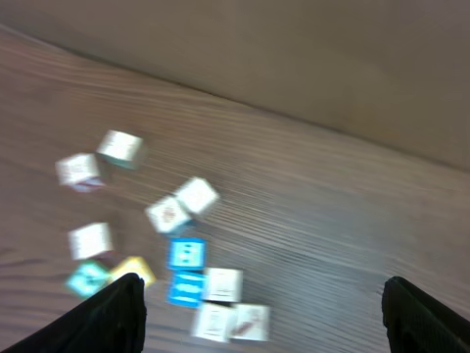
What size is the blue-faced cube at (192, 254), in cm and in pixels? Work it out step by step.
Actual span ≈ 3.4 cm
Endpoints: (169, 254), (205, 254)
Span in the image = 205 − 169 = 36 px
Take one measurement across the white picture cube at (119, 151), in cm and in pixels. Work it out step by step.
Actual span ≈ 3.5 cm
Endpoints: (116, 163), (126, 134)
Span in the image = √((126 − 116)² + (163 − 134)²) = 31 px
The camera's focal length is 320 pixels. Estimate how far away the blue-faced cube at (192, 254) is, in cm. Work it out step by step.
Distance = focal length × actual span / span in the image = 320 × 3.4 / 36 = 30.2 cm
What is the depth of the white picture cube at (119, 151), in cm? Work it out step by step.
Distance = focal length × actual span / span in the image = 320 × 3.5 / 31 = 36.1 cm
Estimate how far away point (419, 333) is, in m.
0.074
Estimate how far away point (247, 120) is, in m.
0.404
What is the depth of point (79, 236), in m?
0.317
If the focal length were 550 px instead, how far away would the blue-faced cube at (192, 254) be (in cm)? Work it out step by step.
Distance = focal length × actual span / span in the image = 550 × 3.4 / 36 = 51.9 cm
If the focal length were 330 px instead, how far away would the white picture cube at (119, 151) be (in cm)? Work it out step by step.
Distance = focal length × actual span / span in the image = 330 × 3.5 / 31 = 37.3 cm
